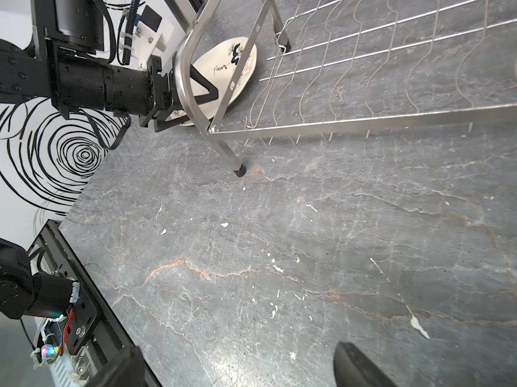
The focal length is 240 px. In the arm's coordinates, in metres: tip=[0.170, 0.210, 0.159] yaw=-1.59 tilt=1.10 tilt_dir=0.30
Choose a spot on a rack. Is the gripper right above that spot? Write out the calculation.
Rack: at (370, 67)
Where the gripper would land: (328, 362)
Offset right in the picture ≈ 0.114 m
Offset up in the picture ≈ 0.303 m
Picture right, in the arm's axes = (cos(yaw), sin(yaw)) = (cos(-1.59), sin(-1.59)) = (-0.019, -1.000)
Picture up, in the arm's axes = (-sin(yaw), cos(yaw)) = (1.000, -0.019)
Move = offset right * picture right + offset up * picture up = 0.114 * (-0.019, -1.000) + 0.303 * (1.000, -0.019) = (0.301, -0.120) m
Target = tip + move = (0.170, 0.210) + (0.301, -0.120) = (0.471, 0.090) m
Length of the move = sqrt(0.301^2 + (-0.120)^2) = 0.324 m
Lined up (within 0.02 m)? 0.324 >= 0.02, so no
